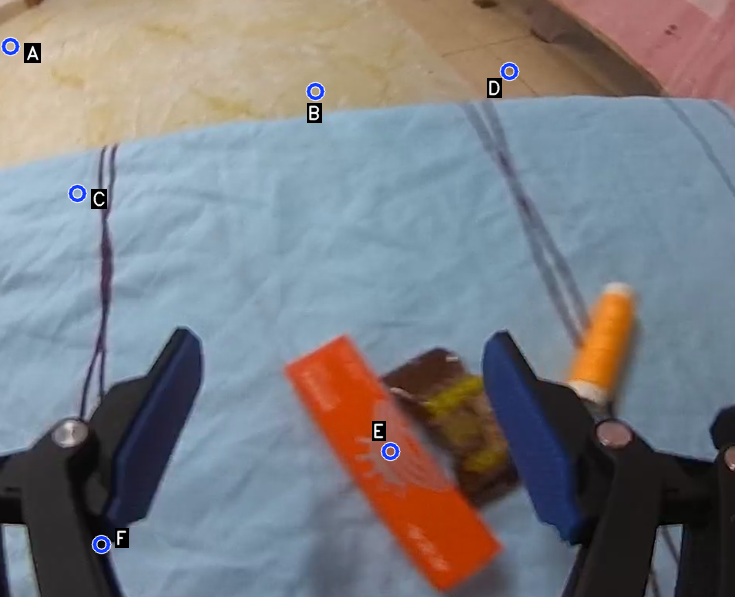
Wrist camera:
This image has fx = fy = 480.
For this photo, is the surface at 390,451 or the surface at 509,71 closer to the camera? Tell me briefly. The surface at 390,451, by the look of it.
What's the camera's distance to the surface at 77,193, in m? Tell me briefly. About 0.209 meters.
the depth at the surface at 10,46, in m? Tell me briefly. 1.445 meters from the camera.
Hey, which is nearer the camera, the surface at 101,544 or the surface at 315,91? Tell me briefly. The closer one is the surface at 101,544.
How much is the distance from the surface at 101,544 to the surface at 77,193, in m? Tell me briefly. Roughly 0.207 meters in a straight line.
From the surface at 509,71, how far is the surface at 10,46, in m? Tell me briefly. Around 2.123 meters.
